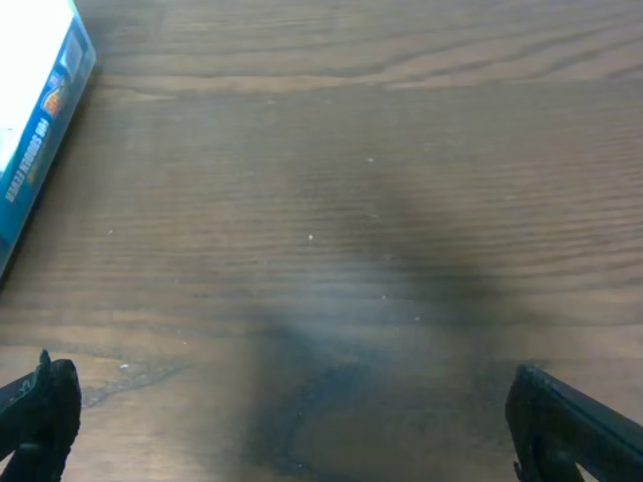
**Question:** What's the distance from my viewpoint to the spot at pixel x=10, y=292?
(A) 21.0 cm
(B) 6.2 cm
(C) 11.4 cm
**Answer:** (A) 21.0 cm

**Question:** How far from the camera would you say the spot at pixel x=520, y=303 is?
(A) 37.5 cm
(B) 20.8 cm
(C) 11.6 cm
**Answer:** (B) 20.8 cm

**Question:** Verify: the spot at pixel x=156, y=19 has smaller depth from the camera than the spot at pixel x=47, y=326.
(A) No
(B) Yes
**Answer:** (A) No

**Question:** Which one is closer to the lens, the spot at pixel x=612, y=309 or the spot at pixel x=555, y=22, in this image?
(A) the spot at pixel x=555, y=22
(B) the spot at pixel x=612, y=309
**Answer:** (B) the spot at pixel x=612, y=309

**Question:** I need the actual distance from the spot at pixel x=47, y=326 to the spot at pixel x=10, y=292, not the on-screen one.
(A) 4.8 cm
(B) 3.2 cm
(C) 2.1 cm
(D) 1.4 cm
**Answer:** (B) 3.2 cm

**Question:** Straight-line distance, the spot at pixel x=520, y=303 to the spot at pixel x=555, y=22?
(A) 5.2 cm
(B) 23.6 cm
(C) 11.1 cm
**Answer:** (B) 23.6 cm

